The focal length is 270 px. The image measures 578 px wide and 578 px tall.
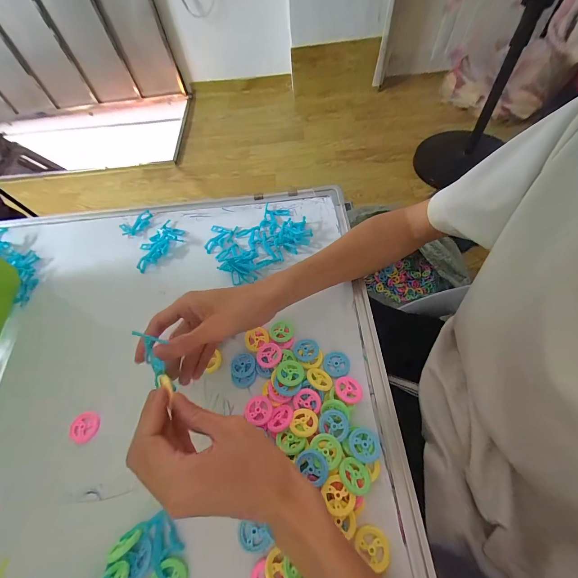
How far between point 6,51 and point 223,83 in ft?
3.805

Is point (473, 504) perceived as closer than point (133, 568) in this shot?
No

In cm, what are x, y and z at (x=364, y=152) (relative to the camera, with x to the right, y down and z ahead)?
(36.9, -66.6, 133.4)

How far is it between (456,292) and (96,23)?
2010 millimetres

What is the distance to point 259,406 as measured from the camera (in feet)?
0.954

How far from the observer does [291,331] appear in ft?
1.101

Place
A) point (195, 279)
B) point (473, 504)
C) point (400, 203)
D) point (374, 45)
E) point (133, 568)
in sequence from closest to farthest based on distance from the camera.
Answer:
point (133, 568) → point (473, 504) → point (195, 279) → point (400, 203) → point (374, 45)

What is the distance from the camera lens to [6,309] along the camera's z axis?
1.267 feet

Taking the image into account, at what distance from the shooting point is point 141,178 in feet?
4.408

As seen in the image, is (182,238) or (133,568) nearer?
(133,568)

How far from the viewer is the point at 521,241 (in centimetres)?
25.9

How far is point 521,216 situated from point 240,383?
0.328 metres

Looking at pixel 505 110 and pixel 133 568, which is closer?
pixel 133 568

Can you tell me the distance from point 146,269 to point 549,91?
176.3 cm

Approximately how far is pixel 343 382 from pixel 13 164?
284.1 centimetres

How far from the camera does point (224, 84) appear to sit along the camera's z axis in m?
1.586

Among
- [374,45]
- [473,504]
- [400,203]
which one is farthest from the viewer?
[374,45]

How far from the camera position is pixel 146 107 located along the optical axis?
171.3 centimetres

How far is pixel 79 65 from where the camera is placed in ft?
5.003

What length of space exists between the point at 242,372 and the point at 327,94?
5.869 ft

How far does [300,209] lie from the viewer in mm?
463

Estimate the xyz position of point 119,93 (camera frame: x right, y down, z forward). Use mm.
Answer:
(-1015, -1171, 1634)

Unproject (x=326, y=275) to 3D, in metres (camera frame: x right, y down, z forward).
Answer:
(0.043, -0.015, 0.317)
